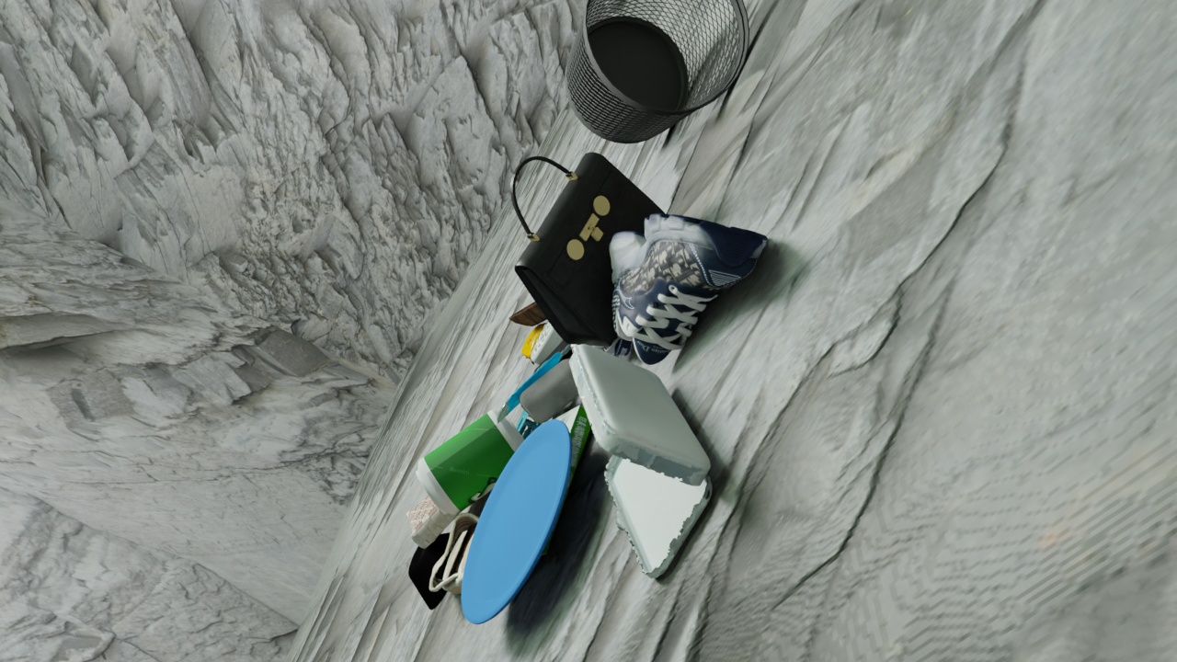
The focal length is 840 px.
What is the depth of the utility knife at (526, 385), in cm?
110.0
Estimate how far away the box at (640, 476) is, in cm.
70.2
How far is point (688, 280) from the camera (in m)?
0.752
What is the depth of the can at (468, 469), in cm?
111.9
